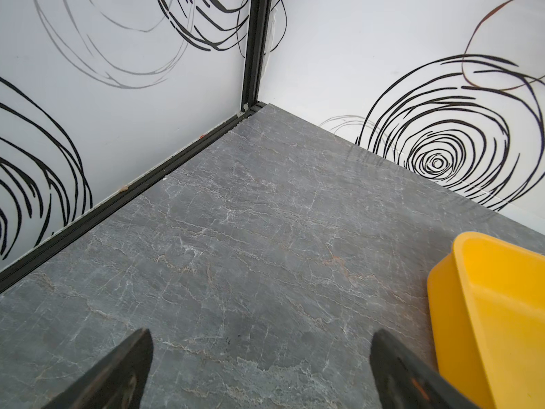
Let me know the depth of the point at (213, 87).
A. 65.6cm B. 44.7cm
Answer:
B.
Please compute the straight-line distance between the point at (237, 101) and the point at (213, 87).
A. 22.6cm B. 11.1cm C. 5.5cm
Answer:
B.
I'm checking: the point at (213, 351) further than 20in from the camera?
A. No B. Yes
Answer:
A.
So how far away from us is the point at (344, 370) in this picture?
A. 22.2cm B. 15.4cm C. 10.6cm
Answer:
A.
